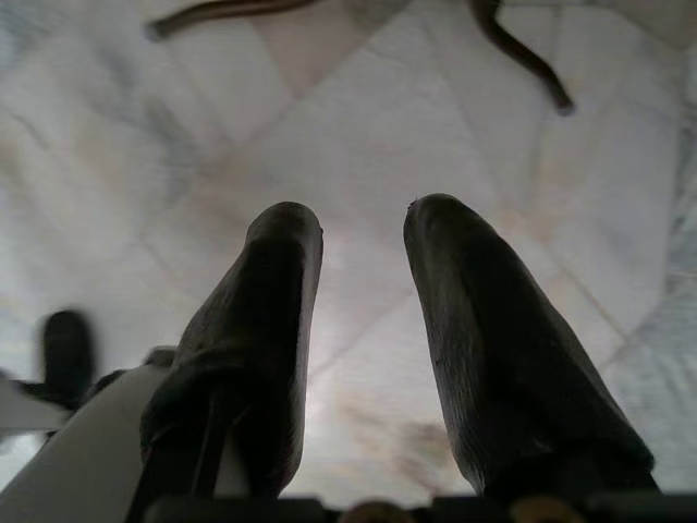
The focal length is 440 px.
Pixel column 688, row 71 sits 0.84 m from the camera.
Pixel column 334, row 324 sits 0.68 m from the camera.
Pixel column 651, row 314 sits 0.78 m from the camera.
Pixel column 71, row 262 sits 0.64 m from the camera.
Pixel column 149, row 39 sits 0.65 m from the camera.
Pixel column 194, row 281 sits 0.65 m from the camera.
